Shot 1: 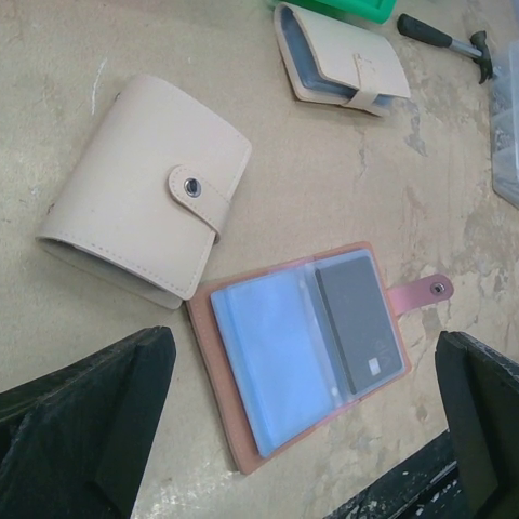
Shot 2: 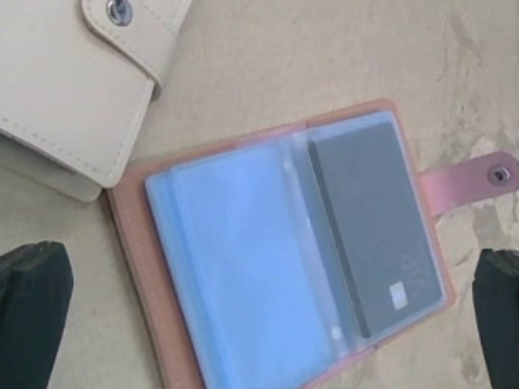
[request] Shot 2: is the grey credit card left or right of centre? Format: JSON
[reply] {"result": "right"}
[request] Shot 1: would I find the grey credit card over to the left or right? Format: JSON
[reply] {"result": "right"}
